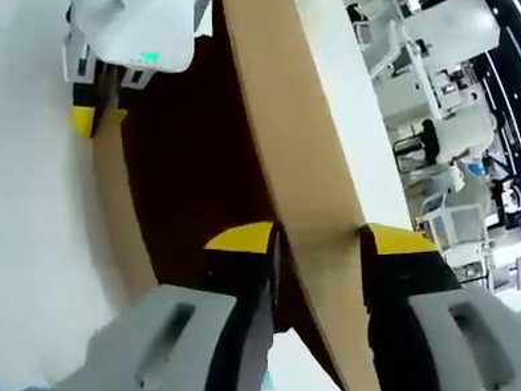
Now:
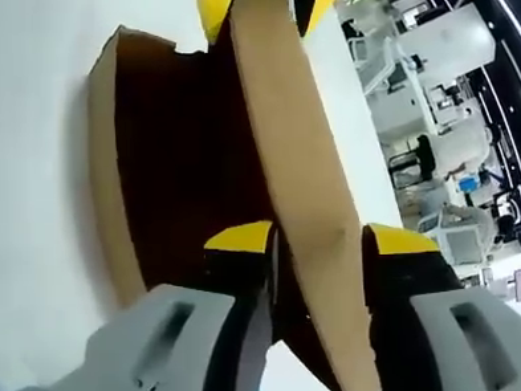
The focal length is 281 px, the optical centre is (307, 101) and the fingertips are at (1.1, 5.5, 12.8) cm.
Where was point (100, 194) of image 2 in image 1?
[106, 187]
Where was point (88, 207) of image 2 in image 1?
[95, 196]
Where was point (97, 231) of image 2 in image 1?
[104, 220]
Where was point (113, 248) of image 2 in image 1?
[122, 235]
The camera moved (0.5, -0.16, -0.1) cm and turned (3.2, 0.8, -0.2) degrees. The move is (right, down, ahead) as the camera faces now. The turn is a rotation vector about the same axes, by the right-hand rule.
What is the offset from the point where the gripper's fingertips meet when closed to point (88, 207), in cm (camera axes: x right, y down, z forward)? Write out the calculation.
Match in image 1: (95, 196)
Lens distortion: too large to triangulate
Estimated depth ≈ 18.4 cm
Right of the camera ≈ -20.1 cm
Down from the camera ≈ 9.7 cm
From the fingertips = (right, down, depth) - fingertips = (-20.1, 9.7, 18.4) - (1.1, 5.5, 12.8) = (-21.2, 4.2, 5.6) cm
If I closed now, would that point be between the fingertips? no
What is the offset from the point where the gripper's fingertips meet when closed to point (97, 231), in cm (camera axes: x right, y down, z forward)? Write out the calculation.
Match in image 1: (104, 220)
Lens distortion: too large to triangulate
Estimated depth ≈ 18.2 cm
Right of the camera ≈ -19.2 cm
Down from the camera ≈ 11.9 cm
From the fingertips = (right, down, depth) - fingertips = (-19.2, 11.9, 18.2) - (1.1, 5.5, 12.8) = (-20.3, 6.4, 5.4) cm
If I closed now, would that point be between the fingertips? no
